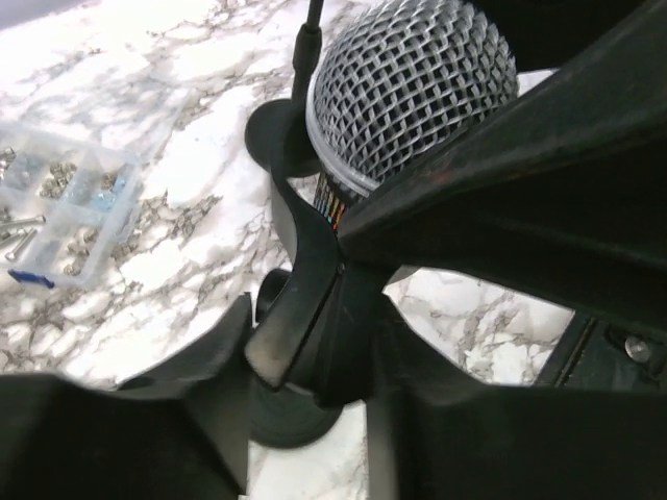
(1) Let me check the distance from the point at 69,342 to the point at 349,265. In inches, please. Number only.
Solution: 13.7
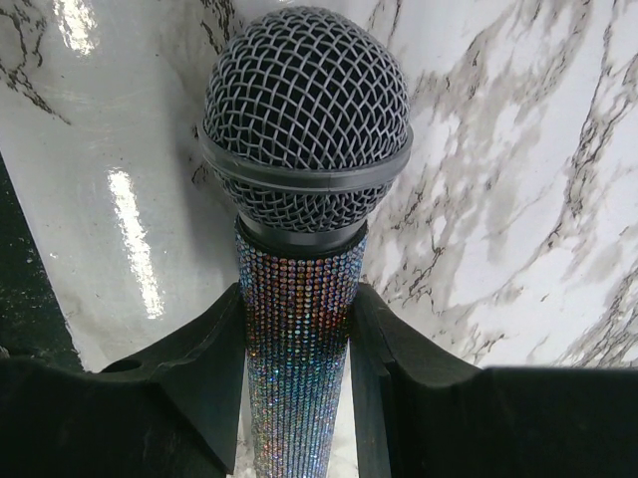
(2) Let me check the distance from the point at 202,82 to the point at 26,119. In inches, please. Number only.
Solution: 2.0
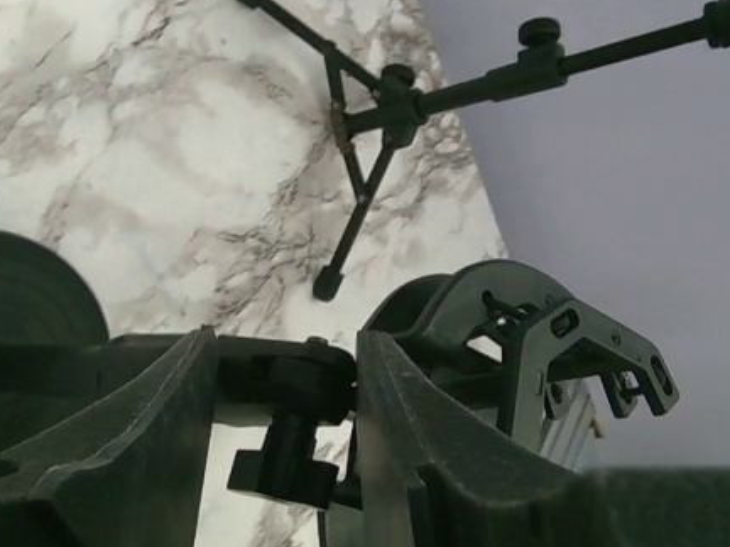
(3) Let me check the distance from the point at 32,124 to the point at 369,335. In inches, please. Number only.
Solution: 8.5
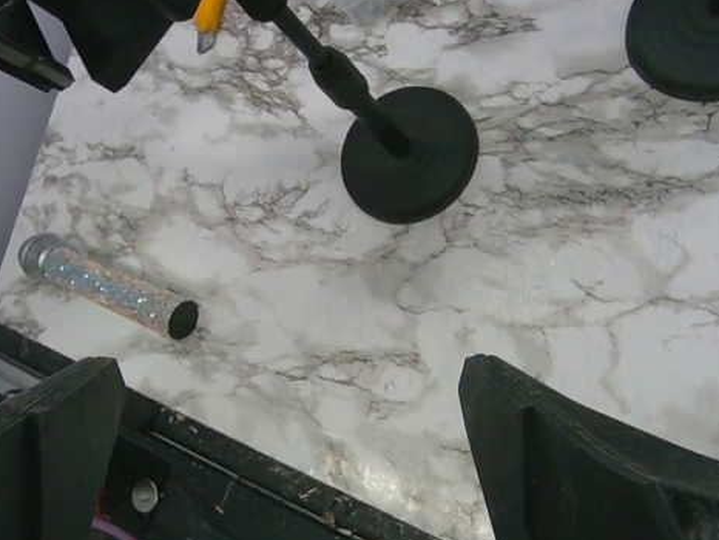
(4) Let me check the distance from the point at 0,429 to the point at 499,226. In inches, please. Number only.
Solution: 15.5
